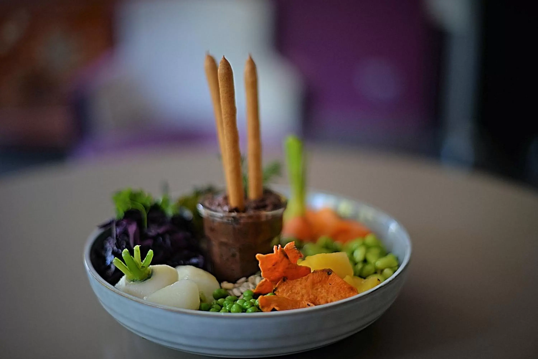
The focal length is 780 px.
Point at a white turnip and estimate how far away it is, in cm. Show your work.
Position in the image: (143, 274)
Endpoints: (114, 265), (176, 281)
Apparent size = sqrt((176 - 114)^2 + (281 - 265)^2) = 64 px
True size: about 4.1 cm
Distance = focal length * true size / apparent size = 780 * 4.1 / 64 = 50.0 cm
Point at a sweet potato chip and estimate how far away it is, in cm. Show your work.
Position in the image: (315, 287)
Endpoints: (273, 290), (356, 288)
Apparent size = sqrt((356 - 273)^2 + (290 - 288)^2) = 83 px
True size: about 5.1 cm
Distance = focal length * true size / apparent size = 780 * 5.1 / 83 = 47.9 cm
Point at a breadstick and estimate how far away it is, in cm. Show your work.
Position in the image: (230, 135)
Endpoints: (223, 56), (240, 210)
Apparent size = sqrt((240 - 223)^2 + (210 - 56)^2) = 155 px
True size: about 10.4 cm
Distance = focal length * true size / apparent size = 780 * 10.4 / 155 = 52.3 cm
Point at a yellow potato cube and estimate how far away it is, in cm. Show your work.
Position in the image: (330, 263)
Endpoints: (301, 261), (352, 267)
Apparent size = sqrt((352 - 301)^2 + (267 - 261)^2) = 51 px
True size: about 3.4 cm
Distance = focal length * true size / apparent size = 780 * 3.4 / 51 = 52.0 cm
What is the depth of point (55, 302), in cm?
54.1
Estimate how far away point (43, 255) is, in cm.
61.6
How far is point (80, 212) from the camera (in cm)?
71.7
